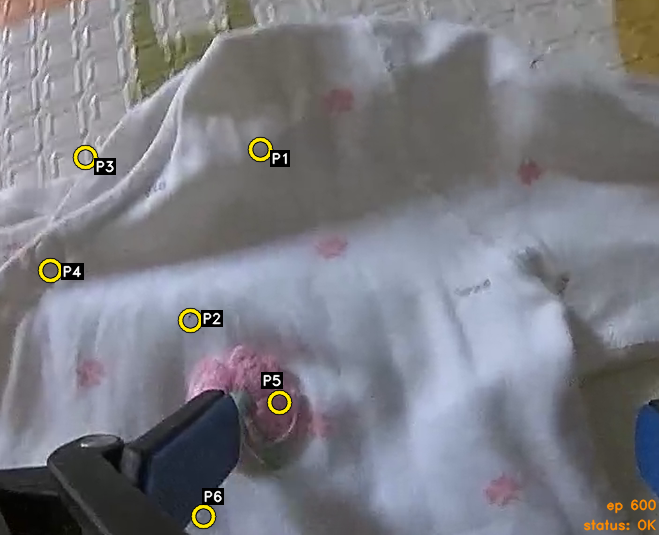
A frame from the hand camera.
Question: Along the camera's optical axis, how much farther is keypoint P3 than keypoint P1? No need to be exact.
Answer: 31 mm

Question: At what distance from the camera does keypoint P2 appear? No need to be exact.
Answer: 182 mm

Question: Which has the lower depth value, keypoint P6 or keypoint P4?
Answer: keypoint P6

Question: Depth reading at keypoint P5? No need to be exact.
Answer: 174 mm

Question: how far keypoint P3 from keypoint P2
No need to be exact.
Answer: 79 mm

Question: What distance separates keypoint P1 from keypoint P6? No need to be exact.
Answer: 98 mm

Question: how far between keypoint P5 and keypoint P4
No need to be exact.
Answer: 77 mm

